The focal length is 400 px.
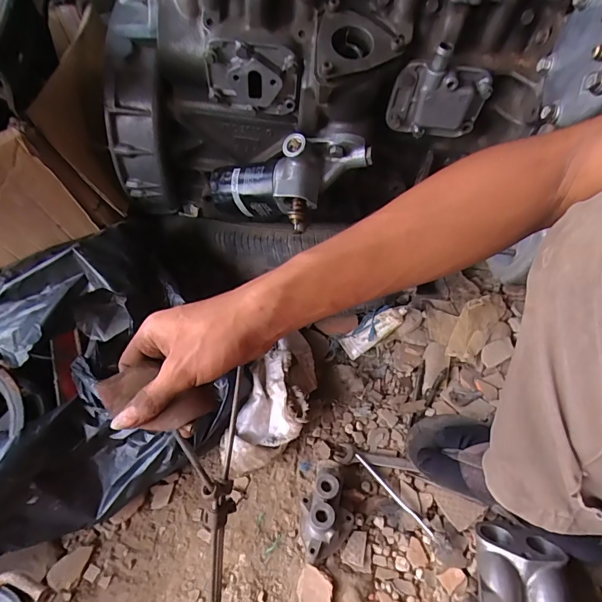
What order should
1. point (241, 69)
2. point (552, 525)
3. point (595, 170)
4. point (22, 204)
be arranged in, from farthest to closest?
point (22, 204), point (241, 69), point (552, 525), point (595, 170)

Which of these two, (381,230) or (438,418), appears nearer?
(381,230)

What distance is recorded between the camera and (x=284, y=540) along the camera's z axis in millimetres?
550

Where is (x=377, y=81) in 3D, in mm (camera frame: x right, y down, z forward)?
(88, -252, 462)

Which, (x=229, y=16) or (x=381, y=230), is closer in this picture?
(x=381, y=230)

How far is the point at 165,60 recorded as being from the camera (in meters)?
0.517

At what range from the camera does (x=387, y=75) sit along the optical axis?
1.492 ft

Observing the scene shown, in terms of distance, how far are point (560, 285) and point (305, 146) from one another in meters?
0.354

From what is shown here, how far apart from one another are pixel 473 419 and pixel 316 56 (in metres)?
0.536

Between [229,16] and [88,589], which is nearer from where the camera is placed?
[229,16]

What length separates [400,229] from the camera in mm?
290

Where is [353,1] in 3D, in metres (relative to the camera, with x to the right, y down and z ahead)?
(0.063, -0.359, 0.481)

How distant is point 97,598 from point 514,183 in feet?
2.201

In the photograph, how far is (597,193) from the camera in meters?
0.254

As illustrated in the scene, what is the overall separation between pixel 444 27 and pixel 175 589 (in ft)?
2.499

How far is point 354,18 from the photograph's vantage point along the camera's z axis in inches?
17.70

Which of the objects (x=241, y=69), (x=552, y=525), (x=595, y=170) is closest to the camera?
(x=595, y=170)

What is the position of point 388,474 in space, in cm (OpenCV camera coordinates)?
(12.9, 25.5, 59.0)

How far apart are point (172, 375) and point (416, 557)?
0.456 metres

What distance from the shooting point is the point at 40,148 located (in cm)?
54.1

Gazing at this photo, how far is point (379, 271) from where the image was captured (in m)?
0.295

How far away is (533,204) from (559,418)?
16.4 centimetres

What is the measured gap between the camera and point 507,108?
49.0cm
